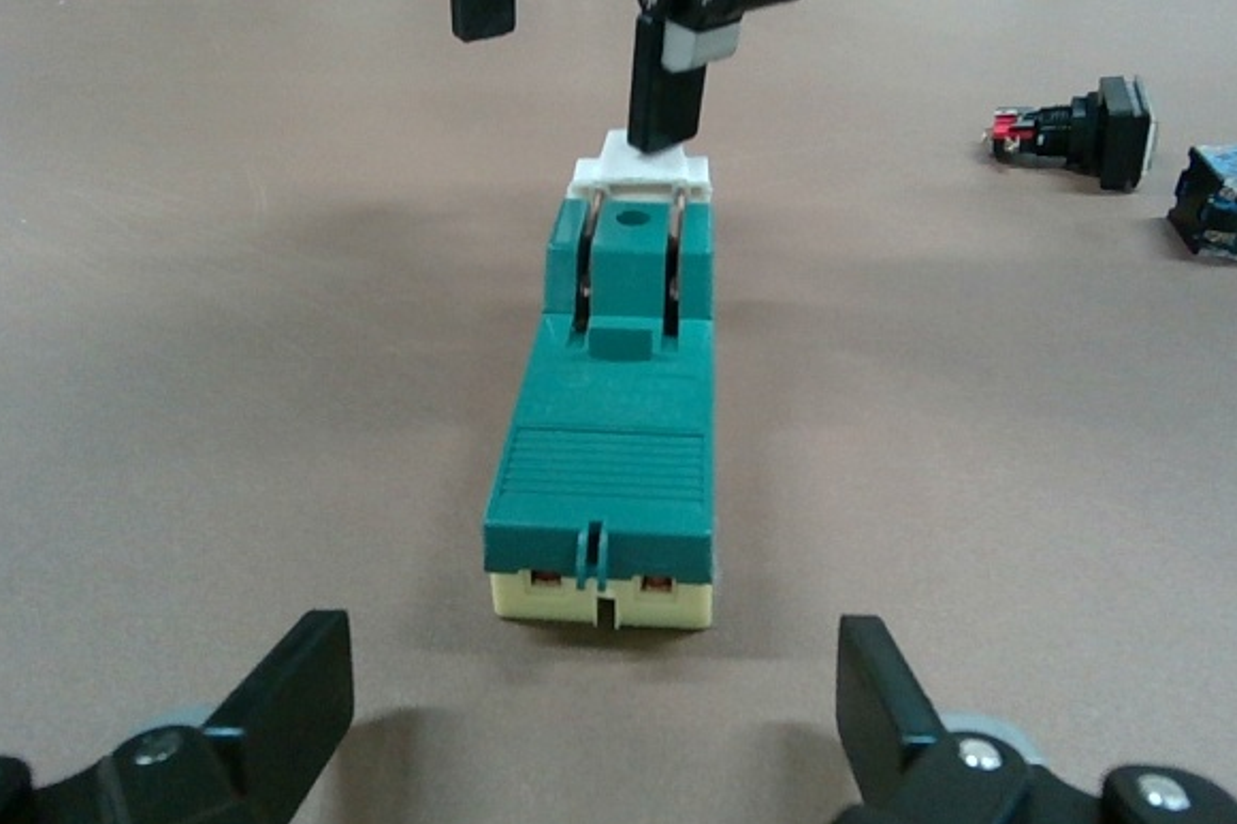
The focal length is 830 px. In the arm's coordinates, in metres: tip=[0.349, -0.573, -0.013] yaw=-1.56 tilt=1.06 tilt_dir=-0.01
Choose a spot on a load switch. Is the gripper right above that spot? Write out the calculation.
Load switch: pixel (608, 447)
Where the gripper would land: (594, 661)
Error right in the image ≈ 0.003 m
Error up in the image ≈ 0.027 m
Image right, in the arm's axes = (cos(yaw), sin(yaw)) = (cos(-1.56), sin(-1.56)) = (0.011, -1.000)
Image up, in the arm's axes = (-sin(yaw), cos(yaw)) = (1.000, 0.011)
Move = error right × image right + error up × image up = 0.003 × (0.011, -1.000) + 0.027 × (1.000, 0.011) = (0.027, -0.003) m
Target = tip + move = (0.349, -0.573) + (0.027, -0.003) = (0.376, -0.576) m
Distance to move = √(0.027² + (-0.003)²) = 0.027 m
Lined up (within 0.02 m)? 0.027 ≥ 0.02, so no
